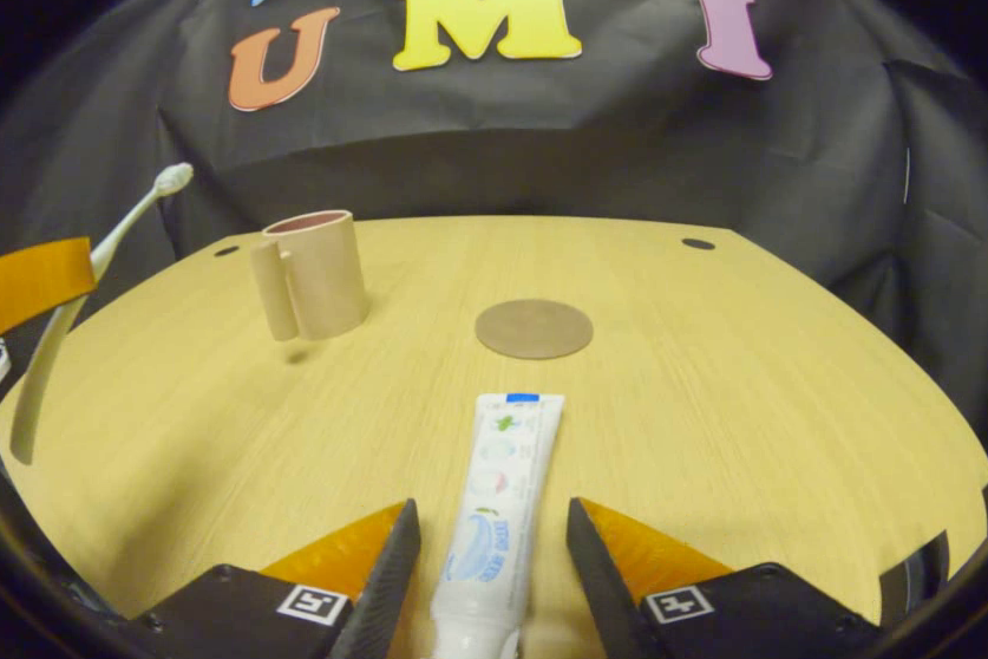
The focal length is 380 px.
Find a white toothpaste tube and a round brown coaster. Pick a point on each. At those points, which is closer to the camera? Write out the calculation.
White toothpaste tube: pixel (482, 582), depth ≈ 11.0 cm
Round brown coaster: pixel (524, 328), depth ≈ 29.6 cm
Depths: 11.0 < 29.6
Closer: white toothpaste tube
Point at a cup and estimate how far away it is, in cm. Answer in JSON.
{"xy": [303, 260], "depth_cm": 24.9}
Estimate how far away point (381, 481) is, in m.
0.169
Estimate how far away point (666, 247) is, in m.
0.496
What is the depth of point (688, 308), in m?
0.326
